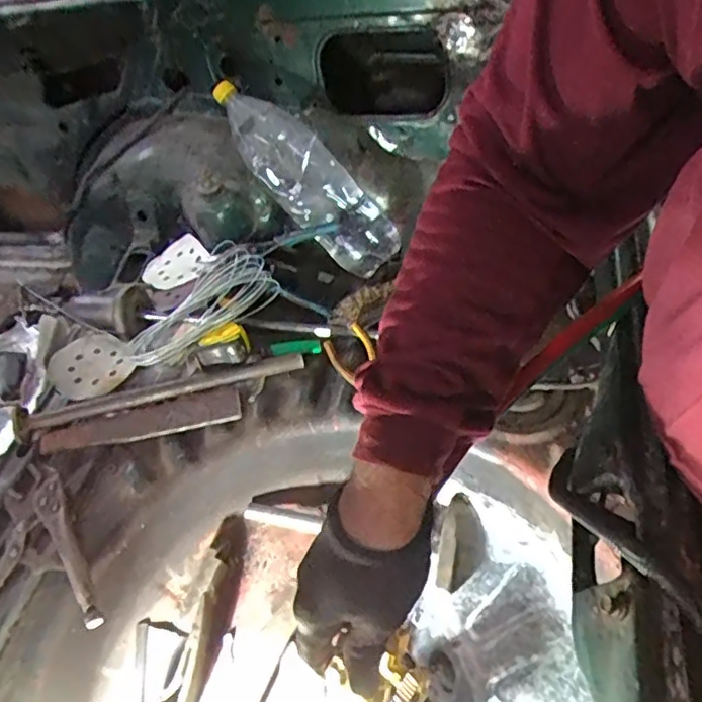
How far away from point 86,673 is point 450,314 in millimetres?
612

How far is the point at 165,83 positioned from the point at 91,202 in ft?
0.86

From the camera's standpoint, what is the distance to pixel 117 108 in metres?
1.04

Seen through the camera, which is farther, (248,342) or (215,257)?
(215,257)

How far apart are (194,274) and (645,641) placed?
75.6cm

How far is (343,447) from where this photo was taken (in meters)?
0.79

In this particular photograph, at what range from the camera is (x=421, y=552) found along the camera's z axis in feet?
1.30

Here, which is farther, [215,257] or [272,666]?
[215,257]

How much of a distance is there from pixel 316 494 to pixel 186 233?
1.518 feet

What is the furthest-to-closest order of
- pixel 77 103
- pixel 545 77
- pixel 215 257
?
pixel 77 103 > pixel 215 257 > pixel 545 77

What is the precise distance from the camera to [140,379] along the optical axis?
2.632 ft

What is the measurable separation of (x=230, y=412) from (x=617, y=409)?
1.580 ft

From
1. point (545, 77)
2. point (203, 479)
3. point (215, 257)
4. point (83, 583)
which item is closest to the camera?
point (545, 77)

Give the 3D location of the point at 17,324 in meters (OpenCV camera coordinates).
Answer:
(-0.773, -0.062, 1.376)

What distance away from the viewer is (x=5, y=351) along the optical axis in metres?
1.33

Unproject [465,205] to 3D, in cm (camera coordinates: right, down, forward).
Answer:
(7.0, -8.9, 36.2)

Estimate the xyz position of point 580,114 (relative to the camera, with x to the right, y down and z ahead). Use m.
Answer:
(0.126, -0.130, 0.326)

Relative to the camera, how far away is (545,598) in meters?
0.70

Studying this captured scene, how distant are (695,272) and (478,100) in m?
0.16

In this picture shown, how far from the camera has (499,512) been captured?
0.76 m

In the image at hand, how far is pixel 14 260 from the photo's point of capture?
1.54 metres

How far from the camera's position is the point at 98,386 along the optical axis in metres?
0.80
